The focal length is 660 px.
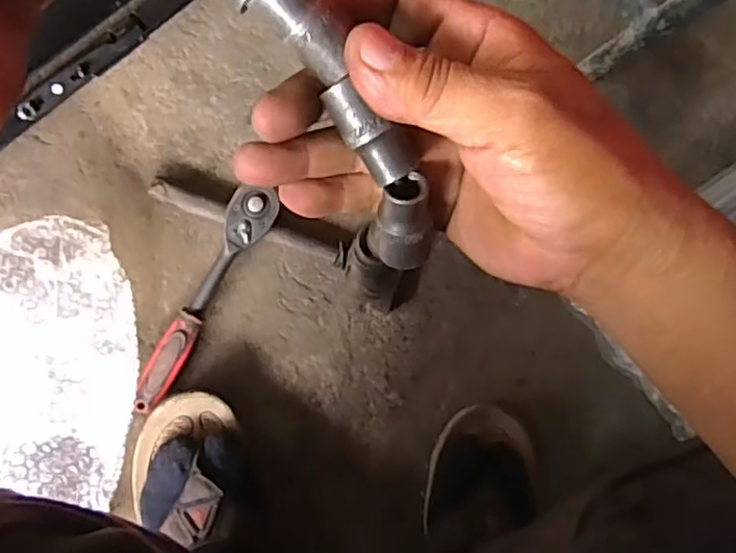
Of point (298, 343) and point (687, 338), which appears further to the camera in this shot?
point (298, 343)

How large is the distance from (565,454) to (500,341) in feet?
0.443

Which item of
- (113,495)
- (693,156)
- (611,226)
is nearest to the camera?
(611,226)

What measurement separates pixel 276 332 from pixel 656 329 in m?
0.467

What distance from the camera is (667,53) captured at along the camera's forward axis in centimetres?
72.9

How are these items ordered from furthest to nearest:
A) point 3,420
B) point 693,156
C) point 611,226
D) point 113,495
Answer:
point 693,156
point 113,495
point 3,420
point 611,226

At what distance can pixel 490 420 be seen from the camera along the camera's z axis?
0.663m

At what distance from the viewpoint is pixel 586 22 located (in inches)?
27.82

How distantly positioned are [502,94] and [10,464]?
1.845ft

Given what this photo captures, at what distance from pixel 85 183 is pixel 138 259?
0.298 feet

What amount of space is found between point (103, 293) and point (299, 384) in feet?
0.677

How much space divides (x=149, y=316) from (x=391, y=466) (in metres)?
0.287

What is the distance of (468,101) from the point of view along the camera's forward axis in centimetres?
20.5

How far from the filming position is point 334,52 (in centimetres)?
21.6

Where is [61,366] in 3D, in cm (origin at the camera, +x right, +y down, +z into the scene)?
(-26.8, 7.8, 57.7)

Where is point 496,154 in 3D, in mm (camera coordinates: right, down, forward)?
(40, -38, 207)

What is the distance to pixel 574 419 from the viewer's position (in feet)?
2.246

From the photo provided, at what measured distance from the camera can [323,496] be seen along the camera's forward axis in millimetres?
670

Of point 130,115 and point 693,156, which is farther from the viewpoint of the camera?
point 693,156

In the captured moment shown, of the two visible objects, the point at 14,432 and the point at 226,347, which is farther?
the point at 226,347

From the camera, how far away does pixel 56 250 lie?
0.573m

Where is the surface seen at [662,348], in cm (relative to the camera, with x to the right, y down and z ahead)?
(10.6, 2.6, 23.8)

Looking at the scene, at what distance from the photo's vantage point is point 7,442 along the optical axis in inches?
22.58
